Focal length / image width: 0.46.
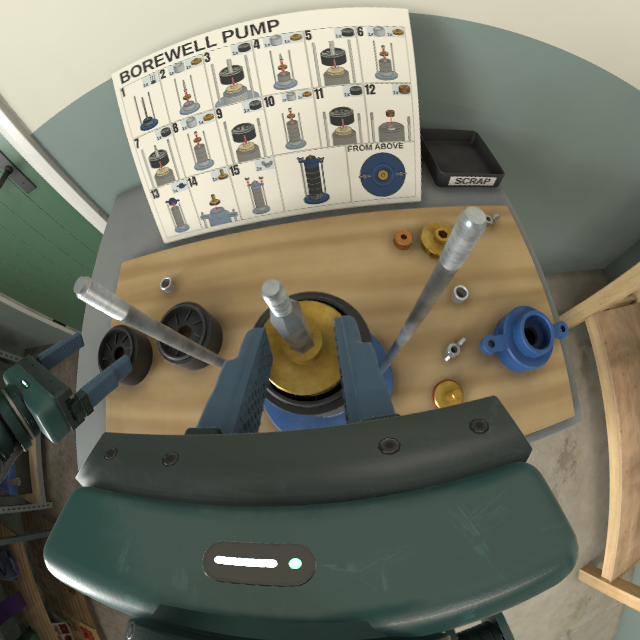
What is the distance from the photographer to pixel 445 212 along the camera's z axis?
39.1 cm

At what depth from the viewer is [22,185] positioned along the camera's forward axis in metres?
0.37

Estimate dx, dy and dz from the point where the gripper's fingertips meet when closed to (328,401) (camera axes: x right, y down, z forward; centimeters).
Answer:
(1.4, 3.7, 1.2)

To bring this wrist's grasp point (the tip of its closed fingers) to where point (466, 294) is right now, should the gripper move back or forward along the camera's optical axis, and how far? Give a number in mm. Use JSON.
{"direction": "forward", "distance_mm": 181}

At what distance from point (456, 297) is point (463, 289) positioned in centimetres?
1.7

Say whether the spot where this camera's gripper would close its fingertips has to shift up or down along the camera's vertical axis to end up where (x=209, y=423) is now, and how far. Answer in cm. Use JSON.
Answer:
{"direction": "down", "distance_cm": 2.4}

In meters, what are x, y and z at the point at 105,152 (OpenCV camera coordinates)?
(-0.425, -0.332, 0.403)

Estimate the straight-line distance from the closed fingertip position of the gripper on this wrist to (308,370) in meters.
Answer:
0.02

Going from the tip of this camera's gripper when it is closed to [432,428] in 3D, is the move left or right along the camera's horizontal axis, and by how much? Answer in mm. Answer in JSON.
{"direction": "right", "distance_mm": 34}

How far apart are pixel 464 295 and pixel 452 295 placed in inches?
0.68

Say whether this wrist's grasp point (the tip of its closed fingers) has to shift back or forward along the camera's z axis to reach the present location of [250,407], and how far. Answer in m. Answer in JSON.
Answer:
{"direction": "back", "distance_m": 0.050}

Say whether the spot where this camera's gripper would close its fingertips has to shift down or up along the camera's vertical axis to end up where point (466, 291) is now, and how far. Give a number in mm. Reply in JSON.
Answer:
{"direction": "up", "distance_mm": 45}

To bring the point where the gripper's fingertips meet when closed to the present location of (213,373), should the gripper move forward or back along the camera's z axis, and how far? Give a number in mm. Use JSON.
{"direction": "forward", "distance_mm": 192}

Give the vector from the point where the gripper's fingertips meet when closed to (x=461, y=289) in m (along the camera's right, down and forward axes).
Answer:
(0.189, -0.048, 0.189)

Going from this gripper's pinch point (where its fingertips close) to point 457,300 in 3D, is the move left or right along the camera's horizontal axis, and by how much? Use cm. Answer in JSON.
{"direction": "right", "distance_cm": 18.0}

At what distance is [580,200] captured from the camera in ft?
2.10

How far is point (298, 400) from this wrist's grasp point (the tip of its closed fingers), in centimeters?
4.7

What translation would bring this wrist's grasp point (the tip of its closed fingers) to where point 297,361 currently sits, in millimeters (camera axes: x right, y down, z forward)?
(-3, 13, 4)

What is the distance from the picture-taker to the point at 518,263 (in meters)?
0.35

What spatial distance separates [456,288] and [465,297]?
1.6 centimetres
